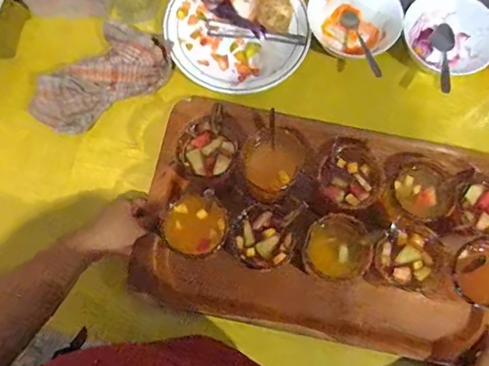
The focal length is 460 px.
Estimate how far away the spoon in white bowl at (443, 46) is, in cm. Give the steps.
Edge pixels: (443, 23), (443, 93)
Actual span ≈ 10.8 cm
Span in pixels = 93 - 23 = 70 px
Distance from the camera = focal length * actual span / span in pixels = 460 * 10.8 / 70 = 71.0 cm
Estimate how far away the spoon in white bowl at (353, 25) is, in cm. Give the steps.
Edge pixels: (342, 13), (382, 75)
Actual span ≈ 11.3 cm
Span in pixels = sqrt((382 - 342)^2 + (75 - 13)^2) = 74 px
Distance from the camera = focal length * actual span / span in pixels = 460 * 11.3 / 74 = 70.2 cm
